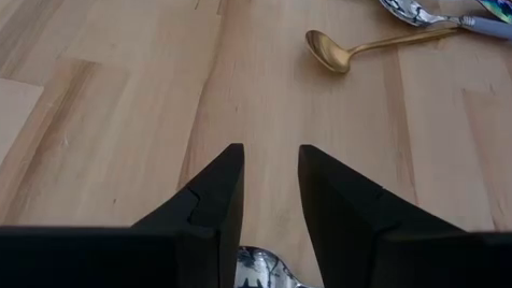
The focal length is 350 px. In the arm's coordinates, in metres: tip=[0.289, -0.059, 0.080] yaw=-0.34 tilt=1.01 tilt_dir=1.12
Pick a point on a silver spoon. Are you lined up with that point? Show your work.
Silver spoon: pixel (264, 271)
Going straight down, the gripper lands at: (237, 240)
Offset right in the picture ~ 0.013 m
Offset up in the picture ~ -0.016 m
Picture right, in the arm's axes = (cos(yaw), sin(yaw)) = (cos(-0.34), sin(-0.34)) = (0.943, -0.333)
Picture up, in the arm's axes = (-sin(yaw), cos(yaw)) = (0.333, 0.943)
Move = offset right * picture right + offset up * picture up = 0.013 * (0.943, -0.333) + (-0.016) * (0.333, 0.943) = (0.007, -0.019) m
Target = tip + move = (0.289, -0.059) + (0.007, -0.019) = (0.296, -0.078) m
Length of the move = sqrt(0.007**2 + (-0.019)**2) = 0.02025 m
Lined up (within 0.02 m)? 0.02025 >= 0.02, so no
